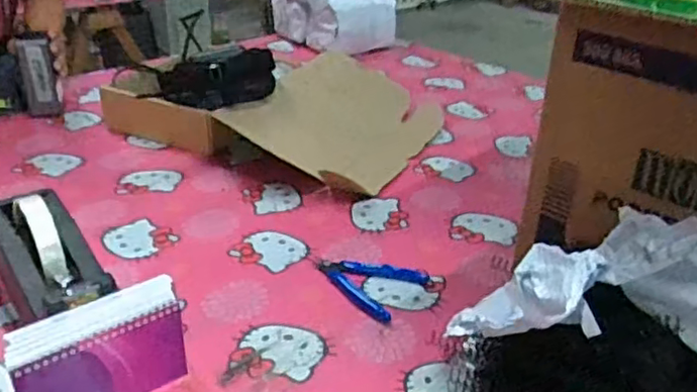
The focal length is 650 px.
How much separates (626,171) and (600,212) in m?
0.047

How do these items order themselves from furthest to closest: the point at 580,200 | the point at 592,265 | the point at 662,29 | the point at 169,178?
1. the point at 169,178
2. the point at 580,200
3. the point at 662,29
4. the point at 592,265

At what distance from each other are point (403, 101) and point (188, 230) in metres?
0.473

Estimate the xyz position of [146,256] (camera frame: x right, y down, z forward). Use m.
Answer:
(-0.225, 0.067, 0.730)

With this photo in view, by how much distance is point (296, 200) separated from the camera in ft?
2.780

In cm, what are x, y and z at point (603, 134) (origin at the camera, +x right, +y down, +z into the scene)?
(23.1, -5.5, 59.2)

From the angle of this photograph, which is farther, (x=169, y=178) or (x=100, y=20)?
(x=100, y=20)

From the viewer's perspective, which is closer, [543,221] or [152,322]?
[152,322]

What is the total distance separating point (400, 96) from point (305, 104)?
0.174 m

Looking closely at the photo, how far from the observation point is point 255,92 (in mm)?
990

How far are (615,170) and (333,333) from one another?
300 millimetres

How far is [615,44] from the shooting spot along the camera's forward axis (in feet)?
1.830

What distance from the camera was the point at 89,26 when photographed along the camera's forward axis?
212.7cm

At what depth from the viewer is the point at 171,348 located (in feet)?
1.816

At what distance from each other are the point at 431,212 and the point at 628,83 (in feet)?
1.039

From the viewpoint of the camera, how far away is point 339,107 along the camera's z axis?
1057 mm

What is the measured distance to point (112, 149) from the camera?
0.965 m

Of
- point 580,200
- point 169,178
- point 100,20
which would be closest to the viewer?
point 580,200

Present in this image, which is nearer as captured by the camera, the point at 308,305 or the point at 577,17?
the point at 577,17

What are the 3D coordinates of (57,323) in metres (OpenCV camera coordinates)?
(-0.225, 0.098, 0.504)

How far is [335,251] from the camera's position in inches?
29.41

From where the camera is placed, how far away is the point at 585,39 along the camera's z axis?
575 millimetres

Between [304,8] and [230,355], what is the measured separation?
0.965 metres
